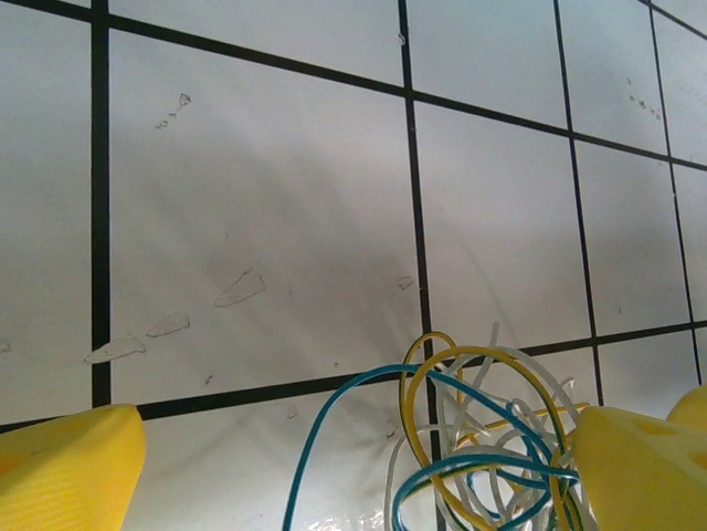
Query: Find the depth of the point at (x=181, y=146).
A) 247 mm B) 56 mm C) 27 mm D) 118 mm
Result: D
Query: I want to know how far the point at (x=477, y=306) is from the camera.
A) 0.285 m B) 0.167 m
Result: B
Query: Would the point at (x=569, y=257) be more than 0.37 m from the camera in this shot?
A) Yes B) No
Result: B
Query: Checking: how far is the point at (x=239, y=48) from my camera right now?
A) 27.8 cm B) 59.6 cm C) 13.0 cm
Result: C
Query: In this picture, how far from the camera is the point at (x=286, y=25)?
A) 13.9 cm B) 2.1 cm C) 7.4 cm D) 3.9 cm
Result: A
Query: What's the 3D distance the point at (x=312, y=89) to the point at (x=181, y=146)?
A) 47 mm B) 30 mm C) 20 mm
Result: A
